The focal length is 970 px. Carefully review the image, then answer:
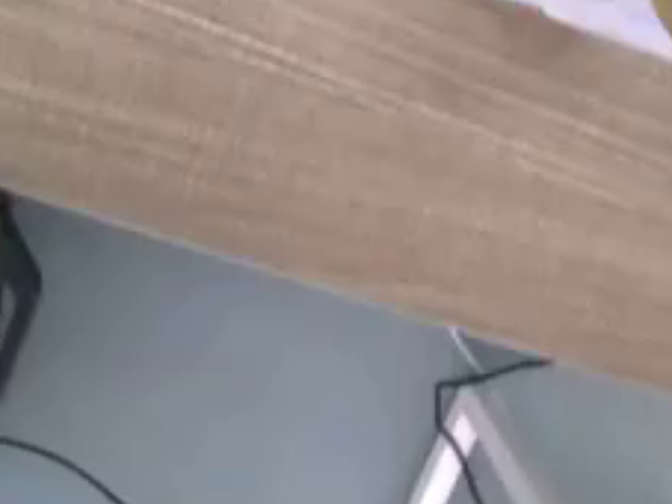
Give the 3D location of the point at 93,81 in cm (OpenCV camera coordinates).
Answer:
(-7.1, -5.0, 28.1)

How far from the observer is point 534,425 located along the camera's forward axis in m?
1.26

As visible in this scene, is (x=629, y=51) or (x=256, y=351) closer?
(x=629, y=51)

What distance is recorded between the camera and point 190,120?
0.29m

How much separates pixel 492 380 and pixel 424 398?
0.09 meters

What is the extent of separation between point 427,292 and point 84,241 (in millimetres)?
813

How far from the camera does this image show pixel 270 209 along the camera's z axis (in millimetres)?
305

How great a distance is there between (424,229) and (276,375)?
34.17 inches

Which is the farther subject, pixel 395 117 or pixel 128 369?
pixel 128 369

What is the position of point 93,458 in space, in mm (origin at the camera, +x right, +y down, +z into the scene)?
(-292, 248, 1147)

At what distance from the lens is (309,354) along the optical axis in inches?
45.87

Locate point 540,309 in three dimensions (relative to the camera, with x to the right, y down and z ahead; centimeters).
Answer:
(7.0, 2.0, 33.4)

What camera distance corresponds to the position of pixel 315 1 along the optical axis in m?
0.28

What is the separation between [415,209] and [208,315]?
838 millimetres

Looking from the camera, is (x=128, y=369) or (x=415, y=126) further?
(x=128, y=369)

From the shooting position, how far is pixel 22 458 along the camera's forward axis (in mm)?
1130

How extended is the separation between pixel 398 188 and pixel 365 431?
3.059ft

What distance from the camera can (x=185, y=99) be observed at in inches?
11.32

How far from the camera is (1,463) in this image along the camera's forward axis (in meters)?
1.13

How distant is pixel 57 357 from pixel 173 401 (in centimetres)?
14.6

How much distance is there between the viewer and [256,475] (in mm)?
1193
